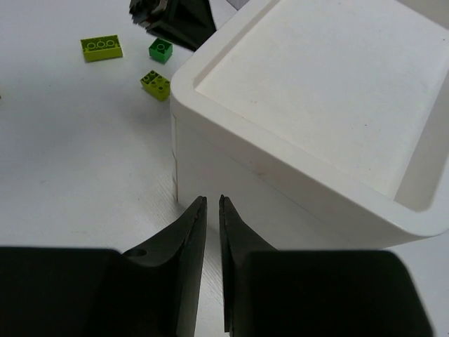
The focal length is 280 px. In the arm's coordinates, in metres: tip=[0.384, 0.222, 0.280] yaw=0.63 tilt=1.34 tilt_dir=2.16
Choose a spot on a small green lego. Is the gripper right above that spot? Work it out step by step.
Small green lego: at (155, 84)
Where the gripper would land: (190, 264)
Offset right in the picture ≈ -0.079 m
Offset up in the picture ≈ 0.283 m
Picture right, in the arm's axes = (cos(yaw), sin(yaw)) = (cos(0.63), sin(0.63)) = (0.808, 0.589)
Picture up, in the arm's axes = (-sin(yaw), cos(yaw)) = (-0.589, 0.808)
Move = offset right × picture right + offset up × picture up = -0.079 × (0.808, 0.589) + 0.283 × (-0.589, 0.808) = (-0.231, 0.182) m
New position = tip + move = (0.384, 0.222) + (-0.231, 0.182) = (0.153, 0.404) m
Distance to move = √((-0.231)² + 0.182²) = 0.294 m
Lined up (within 0.02 m)? 0.294 ≥ 0.02, so no
